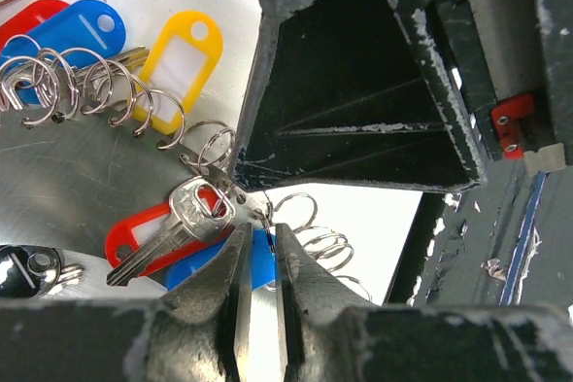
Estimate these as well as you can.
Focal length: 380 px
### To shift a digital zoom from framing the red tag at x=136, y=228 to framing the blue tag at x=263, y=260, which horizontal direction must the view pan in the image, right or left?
right

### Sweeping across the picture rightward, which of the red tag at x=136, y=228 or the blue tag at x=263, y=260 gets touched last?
the blue tag

